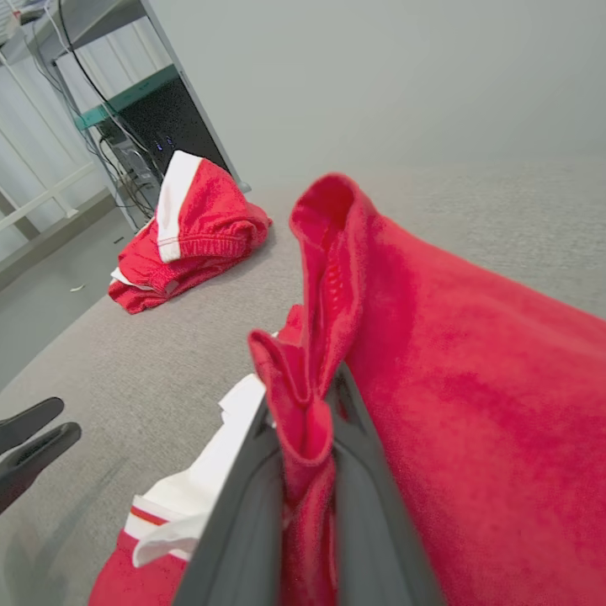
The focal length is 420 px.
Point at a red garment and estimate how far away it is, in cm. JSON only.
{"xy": [206, 230], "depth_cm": 35.3}
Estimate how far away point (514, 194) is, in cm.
31.5
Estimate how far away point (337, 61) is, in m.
0.657
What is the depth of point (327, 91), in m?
0.704
